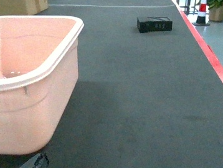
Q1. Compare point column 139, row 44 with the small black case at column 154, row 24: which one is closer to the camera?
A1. point column 139, row 44

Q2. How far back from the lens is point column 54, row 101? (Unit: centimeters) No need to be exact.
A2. around 40 cm

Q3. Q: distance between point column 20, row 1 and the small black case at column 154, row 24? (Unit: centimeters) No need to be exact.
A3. around 66 cm

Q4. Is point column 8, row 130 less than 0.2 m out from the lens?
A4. no

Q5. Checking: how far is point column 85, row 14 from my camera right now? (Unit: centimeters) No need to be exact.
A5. around 133 cm

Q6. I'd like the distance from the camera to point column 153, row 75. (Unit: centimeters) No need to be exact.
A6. around 64 cm

